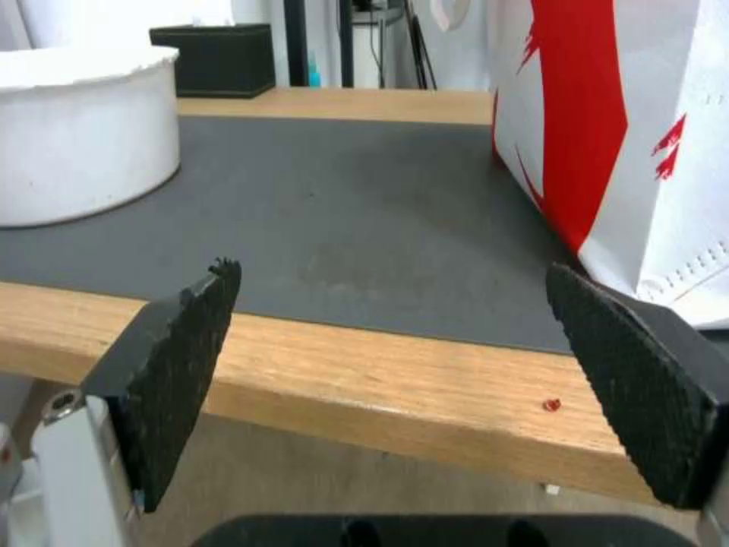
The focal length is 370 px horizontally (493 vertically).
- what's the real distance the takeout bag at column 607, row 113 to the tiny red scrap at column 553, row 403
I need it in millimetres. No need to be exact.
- ~129 mm
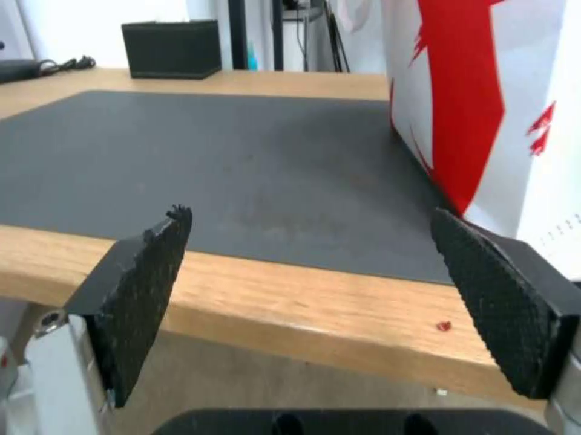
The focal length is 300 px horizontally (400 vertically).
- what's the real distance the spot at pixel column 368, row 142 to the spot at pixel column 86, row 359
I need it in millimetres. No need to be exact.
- ~397 mm
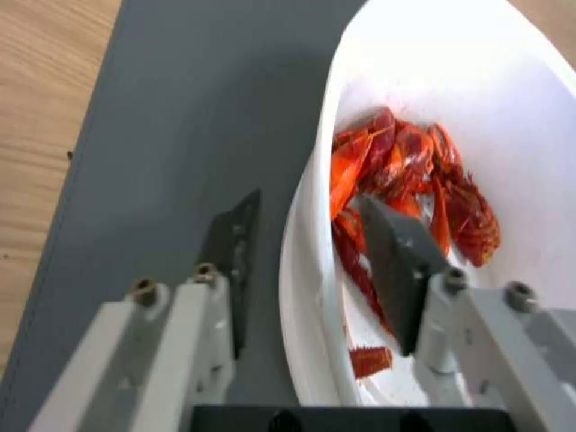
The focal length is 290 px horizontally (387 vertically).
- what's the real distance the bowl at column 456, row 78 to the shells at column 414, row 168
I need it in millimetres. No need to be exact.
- ~54 mm
